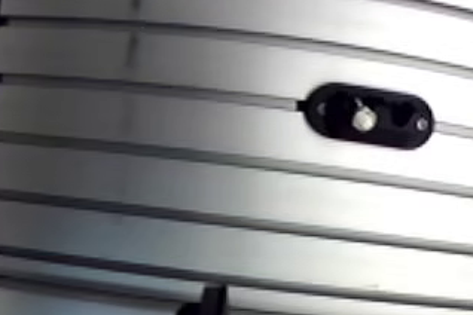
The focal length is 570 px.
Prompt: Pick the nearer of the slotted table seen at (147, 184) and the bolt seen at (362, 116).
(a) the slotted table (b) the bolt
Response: (b) the bolt

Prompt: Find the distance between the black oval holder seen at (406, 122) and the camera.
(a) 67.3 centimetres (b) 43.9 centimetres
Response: (b) 43.9 centimetres

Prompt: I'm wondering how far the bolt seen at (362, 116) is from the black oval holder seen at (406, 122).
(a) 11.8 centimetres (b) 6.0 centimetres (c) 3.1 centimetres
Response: (b) 6.0 centimetres

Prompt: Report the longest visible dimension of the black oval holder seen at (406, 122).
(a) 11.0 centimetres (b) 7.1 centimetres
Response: (a) 11.0 centimetres

